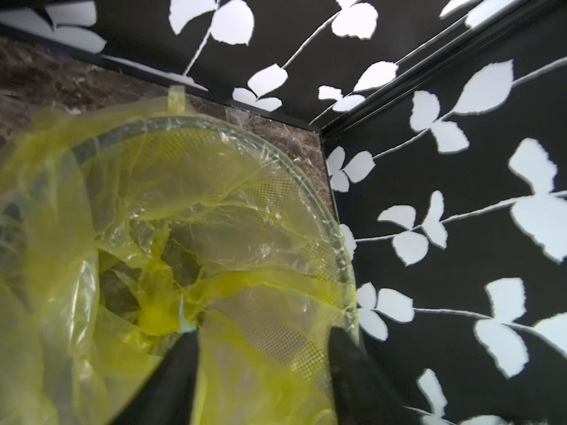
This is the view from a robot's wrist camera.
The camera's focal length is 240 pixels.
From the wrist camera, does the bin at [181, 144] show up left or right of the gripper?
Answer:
left
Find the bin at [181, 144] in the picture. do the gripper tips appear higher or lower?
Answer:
lower
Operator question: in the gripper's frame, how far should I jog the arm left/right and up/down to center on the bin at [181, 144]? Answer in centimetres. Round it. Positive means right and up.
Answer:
-6, 5
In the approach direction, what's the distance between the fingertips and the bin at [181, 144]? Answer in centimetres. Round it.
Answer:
11
